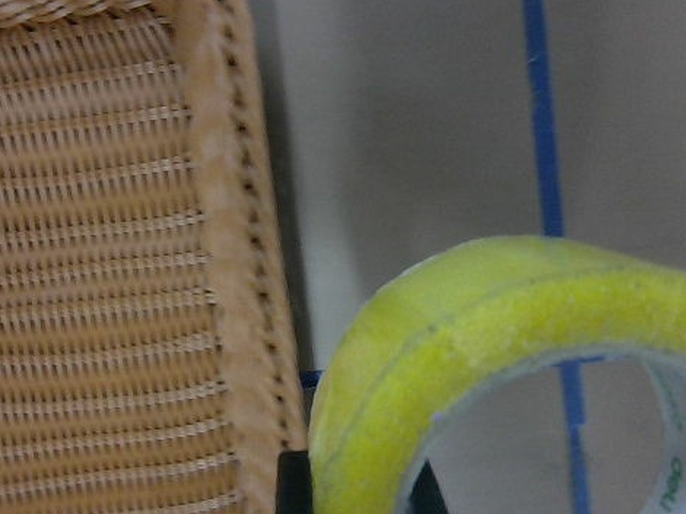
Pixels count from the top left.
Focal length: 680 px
From where the camera is, is the spot at pixel [248, 412] the more distant one compared to the spot at pixel [540, 430]? (Y/N)
N
The spot at pixel [454, 19] — depth, in inches? Reply in plain English.
From where the picture was taken, the spot at pixel [454, 19] is about 12.2 in away.
please estimate depth for the spot at pixel [327, 215]
Answer in inches. Reply in plain English.
The camera depth at the spot at pixel [327, 215] is 13.0 in.
Figure out the depth difference between the spot at pixel [89, 485] and the closer spot at pixel [372, 421]
Answer in inches. Reply in plain English.
Along the depth axis, the spot at pixel [89, 485] lies beyond the spot at pixel [372, 421] by 8.1 in.
Distance of the spot at pixel [202, 79] from the lens, in inches? Reply in plain English.
The photo places the spot at pixel [202, 79] at a depth of 10.8 in.
